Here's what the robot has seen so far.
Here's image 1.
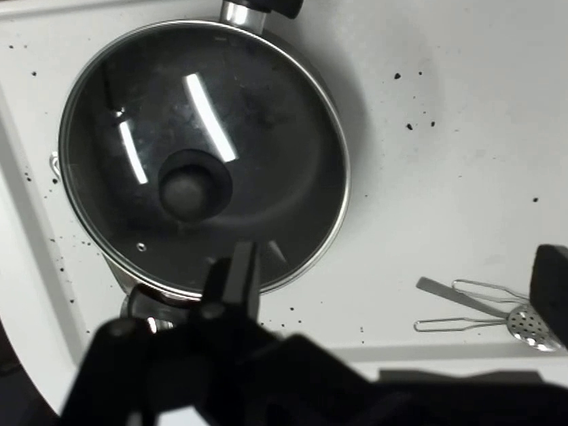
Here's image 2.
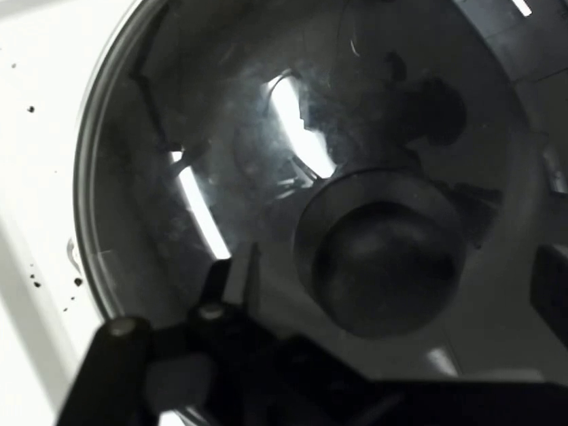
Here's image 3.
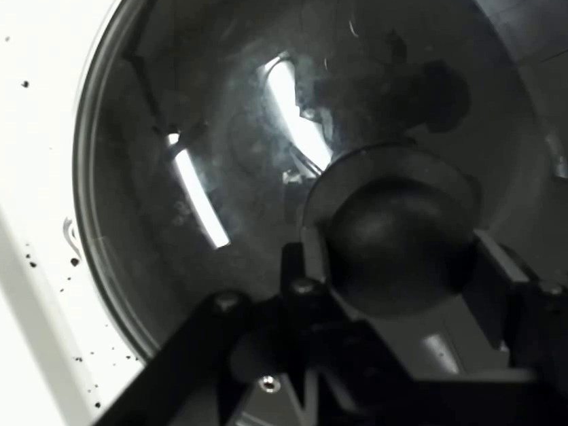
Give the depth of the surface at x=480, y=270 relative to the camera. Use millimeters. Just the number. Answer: 152
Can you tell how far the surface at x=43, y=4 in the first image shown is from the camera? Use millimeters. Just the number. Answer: 456
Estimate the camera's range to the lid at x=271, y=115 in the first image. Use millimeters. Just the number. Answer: 482
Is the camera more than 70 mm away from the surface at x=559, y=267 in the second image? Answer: Yes
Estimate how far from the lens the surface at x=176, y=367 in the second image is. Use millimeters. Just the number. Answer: 111
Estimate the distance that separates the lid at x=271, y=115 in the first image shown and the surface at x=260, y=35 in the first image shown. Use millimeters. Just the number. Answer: 118
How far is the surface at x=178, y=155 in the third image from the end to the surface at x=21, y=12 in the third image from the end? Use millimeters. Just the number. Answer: 227
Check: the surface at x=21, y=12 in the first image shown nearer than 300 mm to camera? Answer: No
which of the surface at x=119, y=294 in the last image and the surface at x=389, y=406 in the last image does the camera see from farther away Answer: surface at x=119, y=294 in the last image
